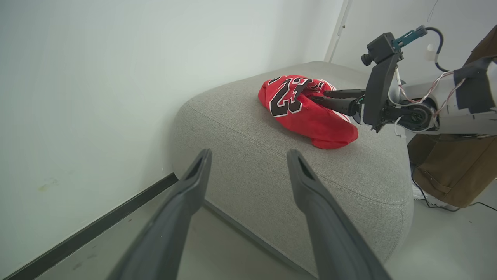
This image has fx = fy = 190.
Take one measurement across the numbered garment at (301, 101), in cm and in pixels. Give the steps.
True size ≈ 21.2 cm
Edge pixels: (267, 80), (357, 136)
Apparent size = √((357 - 267)² + (136 - 80)²) = 106 px
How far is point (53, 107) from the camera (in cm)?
29.6
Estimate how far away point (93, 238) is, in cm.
46.9
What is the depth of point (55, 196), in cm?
36.0
